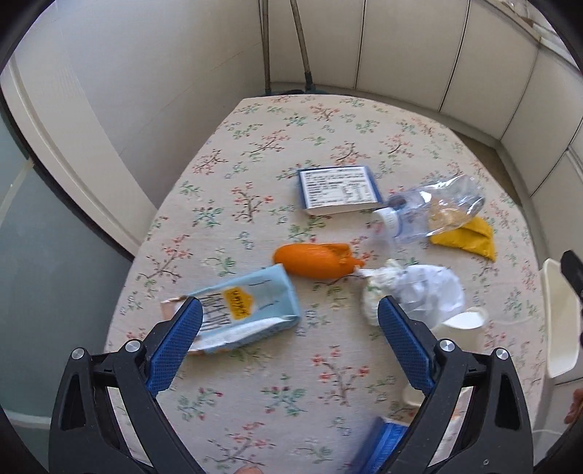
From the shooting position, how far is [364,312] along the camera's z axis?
190 mm

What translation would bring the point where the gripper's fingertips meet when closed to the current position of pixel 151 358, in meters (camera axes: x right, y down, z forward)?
(-0.049, 0.007, -0.072)

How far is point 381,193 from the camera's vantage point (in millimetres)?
268

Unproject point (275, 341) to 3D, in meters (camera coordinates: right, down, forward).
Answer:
(-0.014, 0.093, 0.189)

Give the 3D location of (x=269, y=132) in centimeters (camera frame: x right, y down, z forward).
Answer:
(-3.5, -16.9, 33.1)

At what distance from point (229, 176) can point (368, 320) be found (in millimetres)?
241

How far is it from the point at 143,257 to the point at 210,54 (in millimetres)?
553

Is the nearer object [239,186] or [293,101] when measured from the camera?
[239,186]

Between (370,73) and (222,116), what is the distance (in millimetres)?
625

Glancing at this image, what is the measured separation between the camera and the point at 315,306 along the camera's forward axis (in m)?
0.203

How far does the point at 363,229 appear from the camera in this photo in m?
0.244

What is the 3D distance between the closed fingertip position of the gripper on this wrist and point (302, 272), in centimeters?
7.8

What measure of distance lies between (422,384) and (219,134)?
0.403 m

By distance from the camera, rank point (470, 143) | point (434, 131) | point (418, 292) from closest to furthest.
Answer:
point (418, 292) < point (434, 131) < point (470, 143)

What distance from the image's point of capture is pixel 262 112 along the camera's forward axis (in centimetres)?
36.7

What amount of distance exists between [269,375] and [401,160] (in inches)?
12.70

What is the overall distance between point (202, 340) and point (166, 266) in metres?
0.103

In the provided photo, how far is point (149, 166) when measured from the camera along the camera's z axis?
1.224 feet

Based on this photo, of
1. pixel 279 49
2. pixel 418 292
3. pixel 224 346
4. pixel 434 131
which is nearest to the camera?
pixel 418 292

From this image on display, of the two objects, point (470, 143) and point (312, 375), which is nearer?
point (312, 375)

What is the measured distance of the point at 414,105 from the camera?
77.0cm

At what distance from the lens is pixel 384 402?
154 millimetres

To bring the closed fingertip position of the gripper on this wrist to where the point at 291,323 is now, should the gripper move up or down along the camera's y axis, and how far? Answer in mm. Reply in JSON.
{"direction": "down", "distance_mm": 36}

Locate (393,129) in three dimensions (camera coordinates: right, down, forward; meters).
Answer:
(0.176, -0.187, 0.325)

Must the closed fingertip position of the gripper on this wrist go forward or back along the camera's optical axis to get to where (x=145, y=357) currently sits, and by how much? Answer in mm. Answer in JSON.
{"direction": "back", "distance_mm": 71}

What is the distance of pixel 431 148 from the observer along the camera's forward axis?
312 mm

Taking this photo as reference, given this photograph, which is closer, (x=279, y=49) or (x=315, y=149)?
(x=315, y=149)
